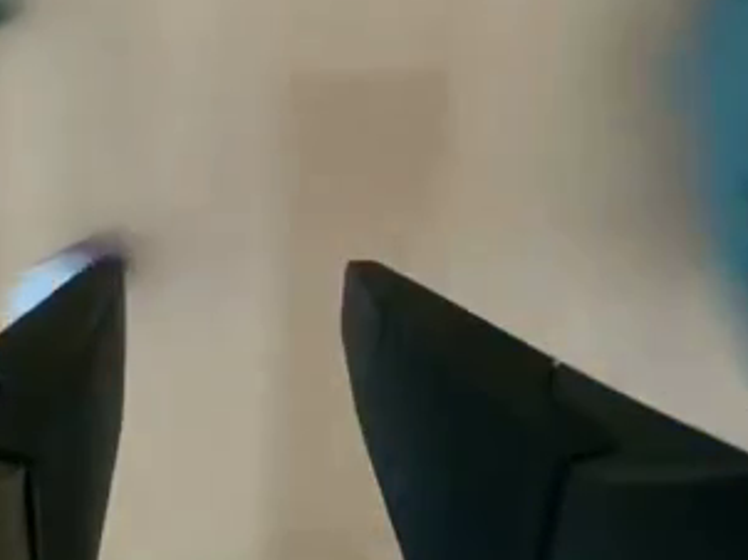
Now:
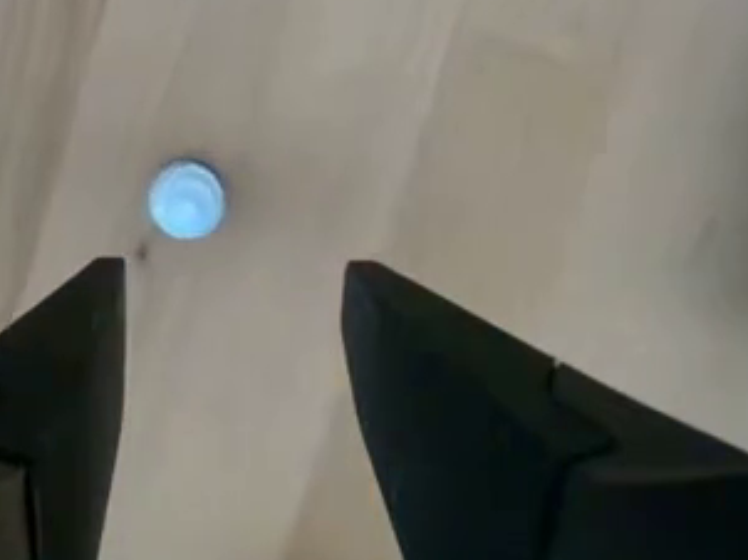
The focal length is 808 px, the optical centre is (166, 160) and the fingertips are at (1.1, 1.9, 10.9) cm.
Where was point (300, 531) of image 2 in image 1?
[273, 535]
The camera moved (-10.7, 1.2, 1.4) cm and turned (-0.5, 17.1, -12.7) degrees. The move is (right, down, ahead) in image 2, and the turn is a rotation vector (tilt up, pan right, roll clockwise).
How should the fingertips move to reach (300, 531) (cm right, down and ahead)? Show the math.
Match in image 1: (273, 535)
Lens distortion: small
Without the rotation = (273, 535) rotated by (0.5, -17.1, 12.7) degrees = (-55, 522)
Parallax in x = -55 - 300 = -355 px
Pixels from centre = -55 - 166 = -221 px
Depth = (focal length · move right - pixels from centre · move ahead) / parallax = (808 · (-10.7) - (-221) · 1.4) / (-355) = (-8645.6 - (-309.4)) / (-355) = -8336.2 / (-355) = 23.5 cm
Right of the camera = (x - centre x) · depth / focal length = (300 - 166) · 23.5 / 808 = 3.9 cm
Down from the camera = (y - centre y) · depth / focal length = (531 - 160) · 23.5 / 808 = 10.8 cm
Offset = (right, down, depth) - fingertips = (3.9, 10.8, 23.5) - (1.1, 1.9, 10.9) = (2.8, 8.9, 12.6) cm
Would the fingertips close on that exact spot? no
